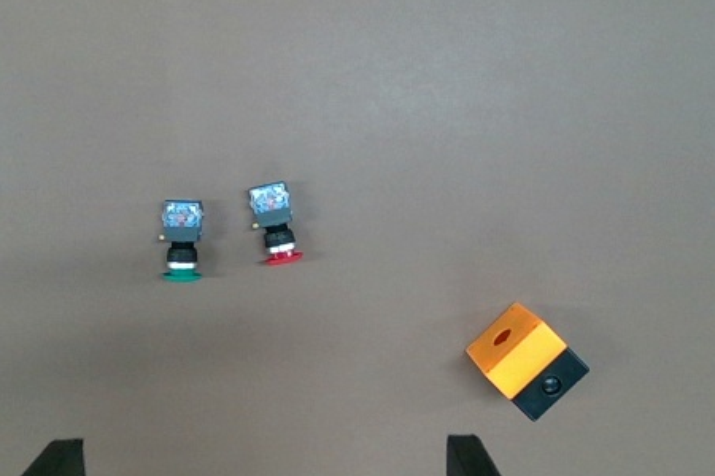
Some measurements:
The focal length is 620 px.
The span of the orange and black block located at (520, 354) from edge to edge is nine centimetres.
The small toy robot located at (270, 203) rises three centimetres from the table.
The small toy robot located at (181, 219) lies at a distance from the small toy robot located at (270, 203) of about nine centimetres.
